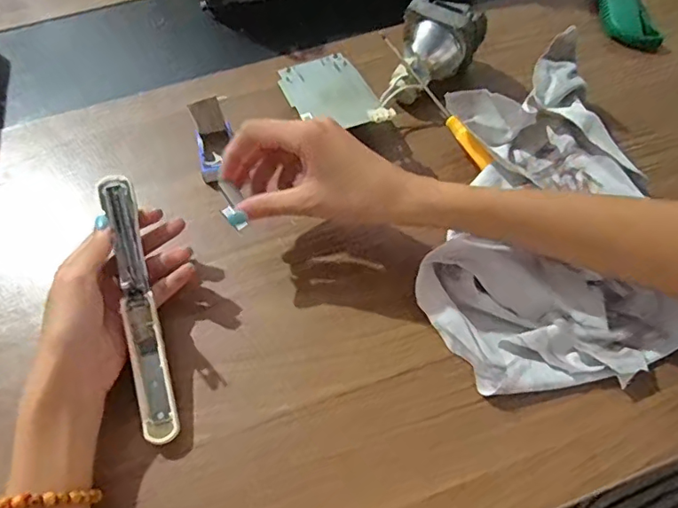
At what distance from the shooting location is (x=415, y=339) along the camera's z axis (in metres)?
0.343

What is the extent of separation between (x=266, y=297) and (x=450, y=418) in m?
0.146

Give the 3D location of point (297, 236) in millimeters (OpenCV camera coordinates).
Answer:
(-31, -13, 389)

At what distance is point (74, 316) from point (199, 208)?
0.430 feet

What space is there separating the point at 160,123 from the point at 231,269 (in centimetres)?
16.5

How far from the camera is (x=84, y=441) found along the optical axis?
0.956 ft

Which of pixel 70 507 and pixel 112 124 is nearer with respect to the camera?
pixel 70 507

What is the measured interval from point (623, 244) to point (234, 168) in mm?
241

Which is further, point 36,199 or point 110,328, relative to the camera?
point 36,199

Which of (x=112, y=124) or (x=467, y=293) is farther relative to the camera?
(x=112, y=124)

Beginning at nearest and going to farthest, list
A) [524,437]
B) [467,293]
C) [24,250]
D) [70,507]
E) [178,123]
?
[70,507] → [524,437] → [467,293] → [24,250] → [178,123]

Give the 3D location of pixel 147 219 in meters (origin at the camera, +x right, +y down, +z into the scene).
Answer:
(-0.131, -0.024, 0.356)

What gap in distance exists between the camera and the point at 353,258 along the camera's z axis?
0.379 meters

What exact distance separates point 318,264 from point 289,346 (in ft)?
0.209

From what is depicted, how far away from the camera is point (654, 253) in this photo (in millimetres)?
296

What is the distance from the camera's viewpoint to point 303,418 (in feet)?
1.066

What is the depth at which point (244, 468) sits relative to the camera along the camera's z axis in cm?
30.8

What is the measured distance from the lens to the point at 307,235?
38.9cm

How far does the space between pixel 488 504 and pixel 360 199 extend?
193 mm

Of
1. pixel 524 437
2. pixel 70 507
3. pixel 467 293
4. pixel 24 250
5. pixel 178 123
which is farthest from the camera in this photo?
pixel 178 123

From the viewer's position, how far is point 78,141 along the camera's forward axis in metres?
0.447

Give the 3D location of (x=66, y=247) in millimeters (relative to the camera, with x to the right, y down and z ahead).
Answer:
(-212, -5, 404)

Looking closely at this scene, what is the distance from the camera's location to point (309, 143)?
31.5 centimetres
